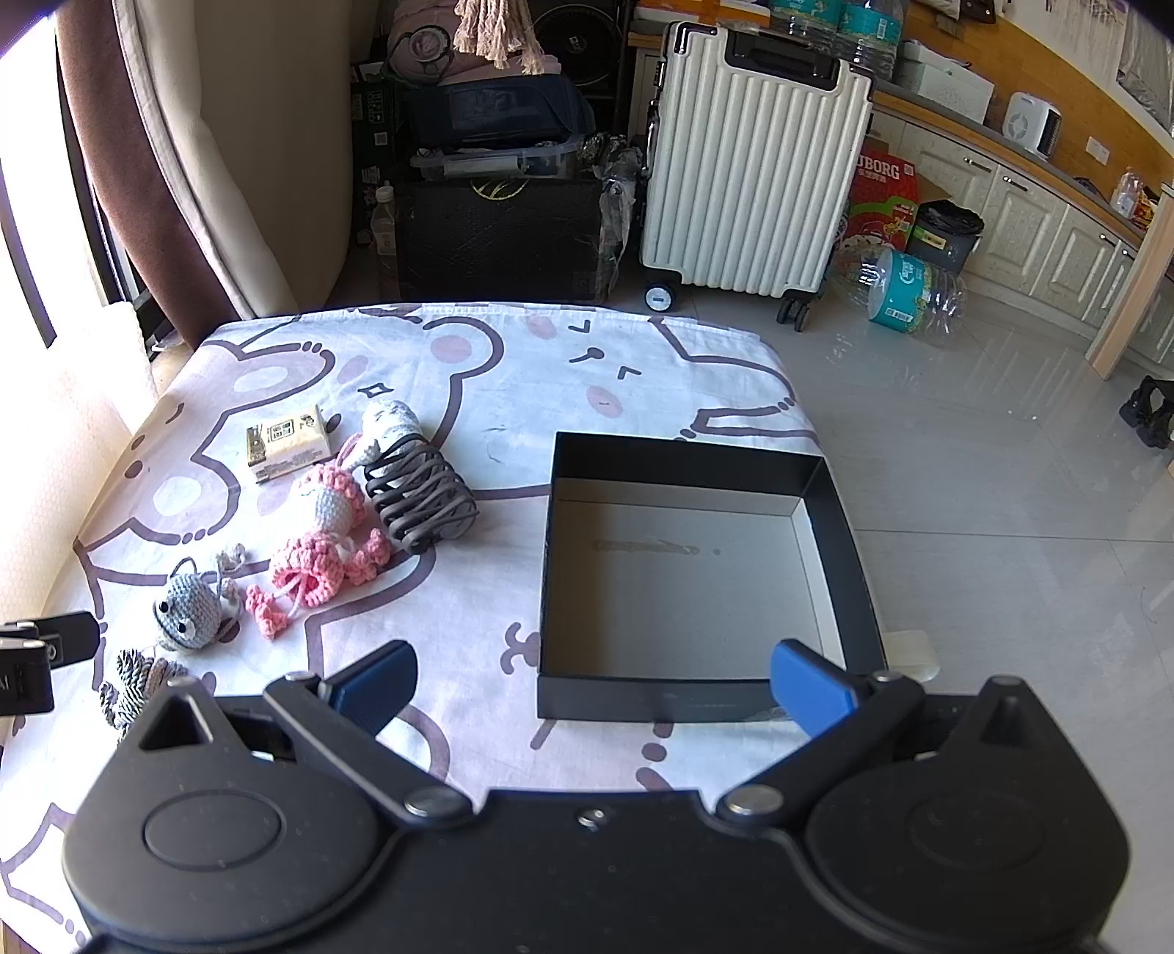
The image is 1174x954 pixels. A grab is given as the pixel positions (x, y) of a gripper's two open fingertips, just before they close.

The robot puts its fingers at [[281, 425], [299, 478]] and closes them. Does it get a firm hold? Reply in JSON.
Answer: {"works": true}

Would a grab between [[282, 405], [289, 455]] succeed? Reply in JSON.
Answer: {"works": false, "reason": "finger_hits_object"}

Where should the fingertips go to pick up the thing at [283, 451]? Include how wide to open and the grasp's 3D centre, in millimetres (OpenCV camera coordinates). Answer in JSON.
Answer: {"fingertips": [[249, 478], [331, 425]], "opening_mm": 90, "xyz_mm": [-269, -52, 425]}

